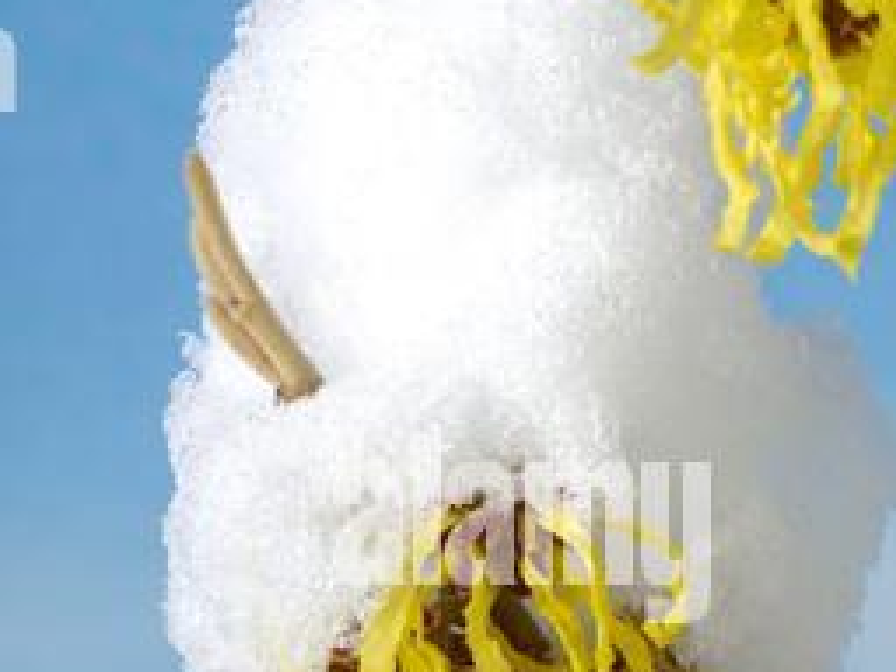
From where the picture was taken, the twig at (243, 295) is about 0.252 m away.
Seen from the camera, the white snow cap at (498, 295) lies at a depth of 0.254 m.
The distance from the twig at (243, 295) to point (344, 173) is 0.011 m.
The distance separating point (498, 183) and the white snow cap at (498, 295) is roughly 0.006 m.
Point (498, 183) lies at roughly 0.255 m from the camera.
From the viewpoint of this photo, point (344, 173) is 0.258 m away.
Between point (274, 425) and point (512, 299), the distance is 0.015 m.
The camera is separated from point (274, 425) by 0.259 m.
